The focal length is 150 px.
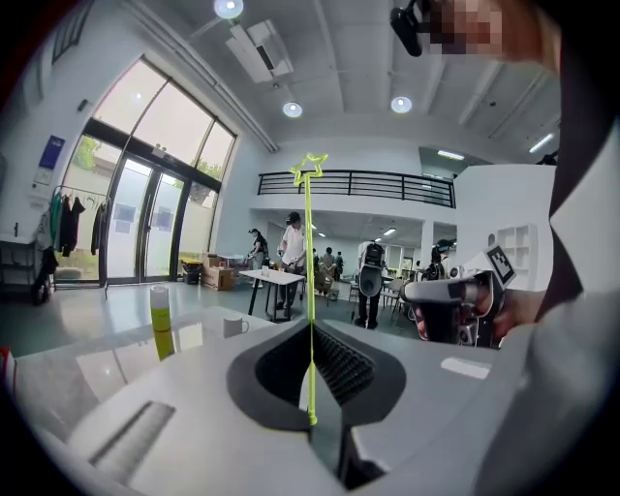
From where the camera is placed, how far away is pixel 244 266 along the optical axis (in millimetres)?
3976

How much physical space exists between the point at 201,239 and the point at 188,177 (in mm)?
1553

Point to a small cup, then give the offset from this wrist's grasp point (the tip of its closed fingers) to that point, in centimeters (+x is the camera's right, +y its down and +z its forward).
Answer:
(233, 326), offset (-30.7, 26.6, 39.4)

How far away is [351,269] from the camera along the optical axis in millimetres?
7601

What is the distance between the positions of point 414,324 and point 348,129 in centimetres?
562.3

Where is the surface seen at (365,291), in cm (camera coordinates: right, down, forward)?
(82.4, 64.3, 200.4)

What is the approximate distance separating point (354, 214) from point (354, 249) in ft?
12.827

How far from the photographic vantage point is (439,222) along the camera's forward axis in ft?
10.119

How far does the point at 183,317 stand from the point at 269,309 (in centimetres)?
198.8

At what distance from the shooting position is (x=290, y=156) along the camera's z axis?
448.4 centimetres

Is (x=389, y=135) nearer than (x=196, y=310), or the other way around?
(x=196, y=310)

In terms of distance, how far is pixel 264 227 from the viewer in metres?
5.381

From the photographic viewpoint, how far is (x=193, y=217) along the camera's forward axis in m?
2.985

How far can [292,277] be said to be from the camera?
6.568 feet

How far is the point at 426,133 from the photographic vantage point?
319.8 cm

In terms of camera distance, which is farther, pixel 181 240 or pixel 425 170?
pixel 425 170

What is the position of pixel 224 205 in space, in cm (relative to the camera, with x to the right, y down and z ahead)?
(-229.4, -111.9, 356.0)

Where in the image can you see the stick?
(310,282)

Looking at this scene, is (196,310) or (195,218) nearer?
(196,310)
